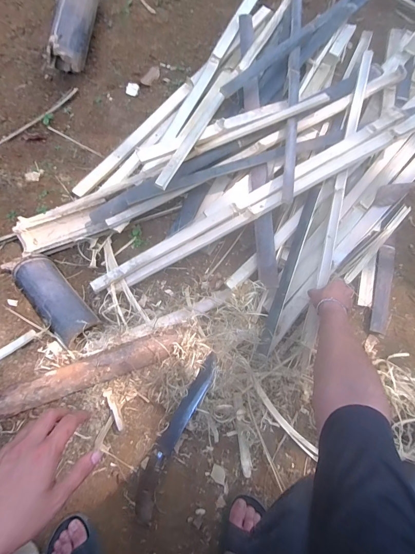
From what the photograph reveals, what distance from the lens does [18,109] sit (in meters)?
0.936

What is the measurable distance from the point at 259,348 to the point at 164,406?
0.828 ft

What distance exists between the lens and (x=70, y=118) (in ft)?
3.050

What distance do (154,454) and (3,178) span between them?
85.8 cm

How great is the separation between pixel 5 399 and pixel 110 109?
0.870m

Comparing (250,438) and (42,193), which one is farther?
(42,193)

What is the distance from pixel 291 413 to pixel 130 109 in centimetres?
100.0

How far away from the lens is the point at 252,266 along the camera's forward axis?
728 millimetres

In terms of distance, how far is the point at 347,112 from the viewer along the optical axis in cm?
80.3

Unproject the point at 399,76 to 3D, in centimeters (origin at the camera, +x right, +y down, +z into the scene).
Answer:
(51.7, -53.9, 79.0)

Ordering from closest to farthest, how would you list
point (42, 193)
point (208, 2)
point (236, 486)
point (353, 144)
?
point (236, 486) → point (353, 144) → point (42, 193) → point (208, 2)

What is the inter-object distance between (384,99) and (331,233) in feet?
1.614

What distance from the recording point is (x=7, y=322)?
28.71 inches

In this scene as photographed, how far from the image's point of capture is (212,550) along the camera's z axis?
583 millimetres

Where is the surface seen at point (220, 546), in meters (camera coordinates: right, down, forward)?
(0.026, 0.536, 0.586)

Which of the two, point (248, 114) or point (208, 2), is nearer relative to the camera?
point (248, 114)

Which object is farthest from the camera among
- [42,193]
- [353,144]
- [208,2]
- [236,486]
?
[208,2]

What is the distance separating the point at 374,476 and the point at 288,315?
482 mm

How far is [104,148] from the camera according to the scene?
907 mm

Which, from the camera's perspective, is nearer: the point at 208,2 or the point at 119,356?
the point at 119,356

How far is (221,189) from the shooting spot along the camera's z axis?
0.848 meters

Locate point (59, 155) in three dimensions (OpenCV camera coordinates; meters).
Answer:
(-0.448, -0.367, 0.891)

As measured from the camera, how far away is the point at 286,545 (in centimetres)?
29.4
